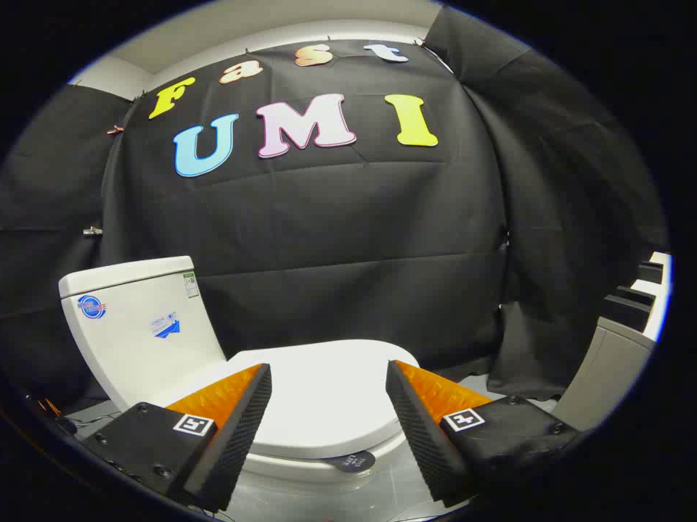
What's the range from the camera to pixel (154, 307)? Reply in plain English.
I'd say 34.4cm.
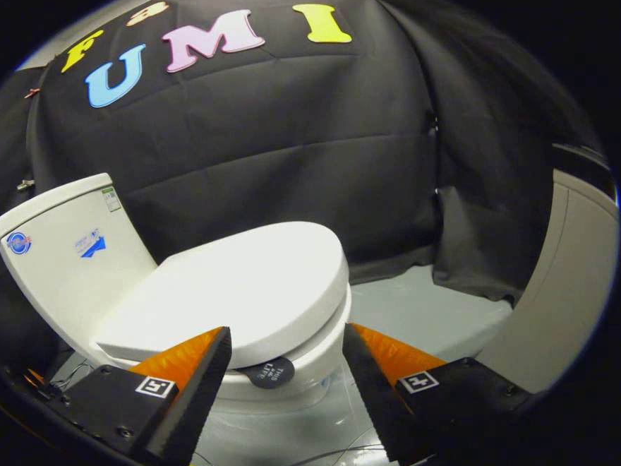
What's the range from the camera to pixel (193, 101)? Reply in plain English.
I'd say 58.0cm.
